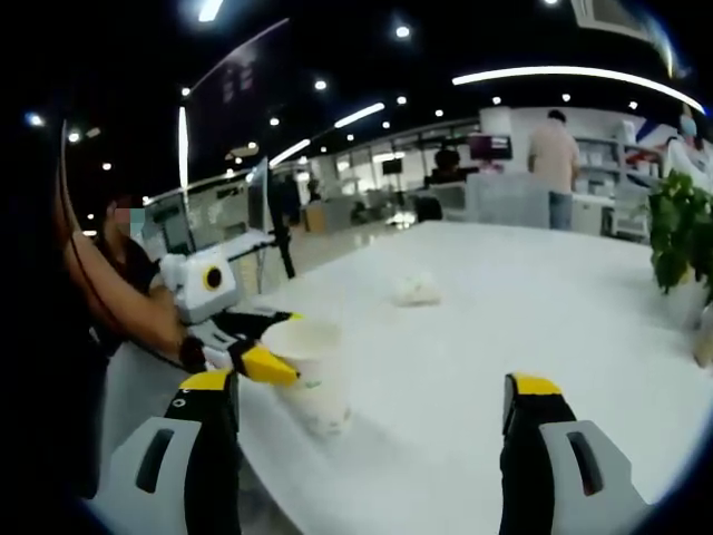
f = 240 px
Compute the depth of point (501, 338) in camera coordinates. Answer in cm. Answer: Around 32.1 centimetres.
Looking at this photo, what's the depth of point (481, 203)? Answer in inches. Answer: Estimated at 41.2 inches.
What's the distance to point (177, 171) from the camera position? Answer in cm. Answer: Depth: 385.1 centimetres.
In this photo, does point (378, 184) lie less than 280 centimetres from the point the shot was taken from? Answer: no
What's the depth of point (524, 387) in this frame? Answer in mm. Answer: Maybe 77 millimetres.
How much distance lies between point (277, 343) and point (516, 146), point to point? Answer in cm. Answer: Straight line: 528.6 centimetres.
